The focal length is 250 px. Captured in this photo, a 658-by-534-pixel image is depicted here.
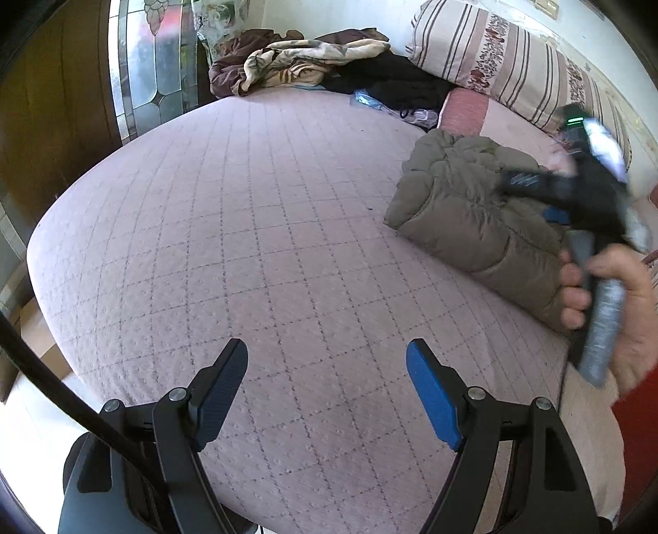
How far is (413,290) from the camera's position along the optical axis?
0.784ft

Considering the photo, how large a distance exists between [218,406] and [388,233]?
0.252m

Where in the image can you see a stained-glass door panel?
[156,62]

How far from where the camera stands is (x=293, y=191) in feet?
0.969

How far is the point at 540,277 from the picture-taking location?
0.204m

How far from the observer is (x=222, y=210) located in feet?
0.834

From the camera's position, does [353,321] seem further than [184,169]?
No

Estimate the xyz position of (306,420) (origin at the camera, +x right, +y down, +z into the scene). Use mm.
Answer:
(-14, 98, 152)

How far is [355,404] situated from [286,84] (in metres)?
0.749

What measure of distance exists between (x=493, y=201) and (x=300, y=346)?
239mm

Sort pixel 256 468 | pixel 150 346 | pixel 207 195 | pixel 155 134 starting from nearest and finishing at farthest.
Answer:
1. pixel 256 468
2. pixel 150 346
3. pixel 207 195
4. pixel 155 134

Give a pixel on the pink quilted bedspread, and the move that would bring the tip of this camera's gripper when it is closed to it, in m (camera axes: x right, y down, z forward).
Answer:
[255, 247], offset (-0.068, -0.061, 0.101)

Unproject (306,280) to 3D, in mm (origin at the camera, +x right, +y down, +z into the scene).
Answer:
(-18, 5, 220)

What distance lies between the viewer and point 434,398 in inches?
2.93

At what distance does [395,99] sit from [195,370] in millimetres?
721

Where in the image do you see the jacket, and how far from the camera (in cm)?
(464, 214), 21.7 cm

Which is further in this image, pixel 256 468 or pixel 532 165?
pixel 532 165

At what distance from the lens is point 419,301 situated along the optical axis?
0.762 ft

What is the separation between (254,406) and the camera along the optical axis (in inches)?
5.92

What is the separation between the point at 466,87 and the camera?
1.570 ft
